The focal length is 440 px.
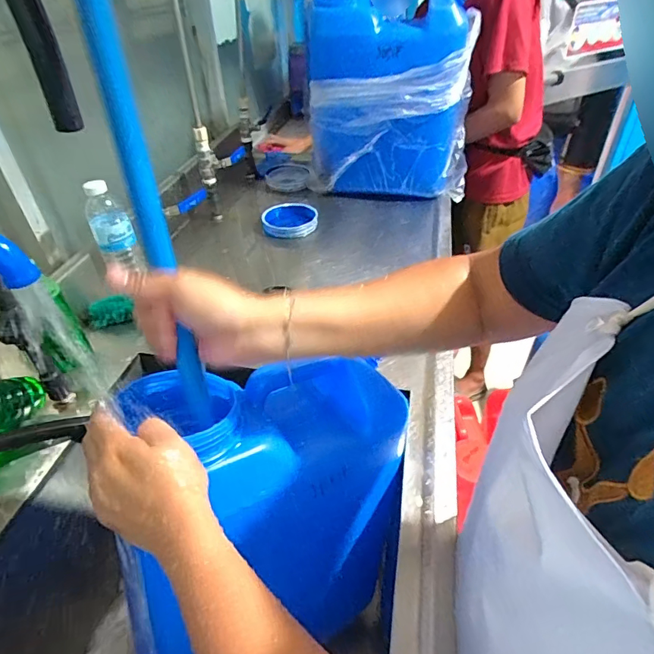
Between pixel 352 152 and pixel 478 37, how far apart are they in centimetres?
33.7

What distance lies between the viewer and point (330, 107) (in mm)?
951

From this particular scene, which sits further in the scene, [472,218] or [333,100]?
[472,218]

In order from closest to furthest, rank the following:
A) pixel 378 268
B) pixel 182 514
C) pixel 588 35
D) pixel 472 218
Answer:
pixel 182 514 → pixel 378 268 → pixel 472 218 → pixel 588 35

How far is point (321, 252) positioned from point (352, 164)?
0.257 metres

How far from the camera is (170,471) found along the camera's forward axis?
1.037ft

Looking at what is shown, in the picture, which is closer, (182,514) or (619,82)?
(182,514)

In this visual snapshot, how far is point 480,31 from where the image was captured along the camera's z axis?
2.973 feet

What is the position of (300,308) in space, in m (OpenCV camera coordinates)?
(-0.021, -0.015, 0.355)

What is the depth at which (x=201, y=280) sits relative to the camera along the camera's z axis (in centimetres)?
34.4

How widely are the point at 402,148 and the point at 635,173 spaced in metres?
0.798

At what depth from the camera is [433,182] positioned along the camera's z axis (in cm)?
104.2

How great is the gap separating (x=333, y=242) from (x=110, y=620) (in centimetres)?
75.8

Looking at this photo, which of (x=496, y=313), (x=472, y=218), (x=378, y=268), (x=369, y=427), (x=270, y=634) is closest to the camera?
(x=270, y=634)

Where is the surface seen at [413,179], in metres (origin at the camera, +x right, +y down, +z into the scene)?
(0.203, -0.346, 1.032)

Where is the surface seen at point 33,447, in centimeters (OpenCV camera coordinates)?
(-36.7, 15.1, 54.9)

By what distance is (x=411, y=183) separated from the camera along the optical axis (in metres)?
1.037

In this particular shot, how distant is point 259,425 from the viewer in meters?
0.430

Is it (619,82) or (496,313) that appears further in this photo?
(619,82)

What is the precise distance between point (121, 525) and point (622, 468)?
31.8 cm

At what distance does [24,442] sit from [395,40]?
925 millimetres

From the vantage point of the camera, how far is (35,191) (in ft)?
2.358

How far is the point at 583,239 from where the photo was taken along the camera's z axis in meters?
0.281
